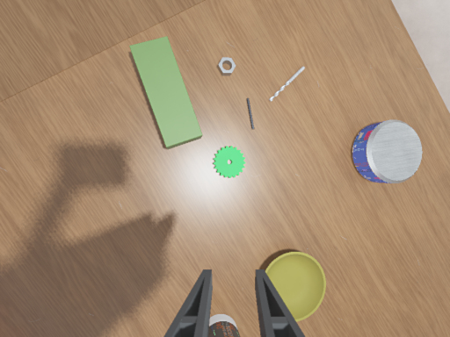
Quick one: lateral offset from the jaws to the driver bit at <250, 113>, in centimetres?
2.3 right
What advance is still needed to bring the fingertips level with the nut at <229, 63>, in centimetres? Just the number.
25.5
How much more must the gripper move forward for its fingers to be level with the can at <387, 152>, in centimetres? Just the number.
23.8
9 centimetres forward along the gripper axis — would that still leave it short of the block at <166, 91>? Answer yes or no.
yes
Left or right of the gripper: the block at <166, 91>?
left
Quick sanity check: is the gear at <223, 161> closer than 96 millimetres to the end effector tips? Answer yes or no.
no
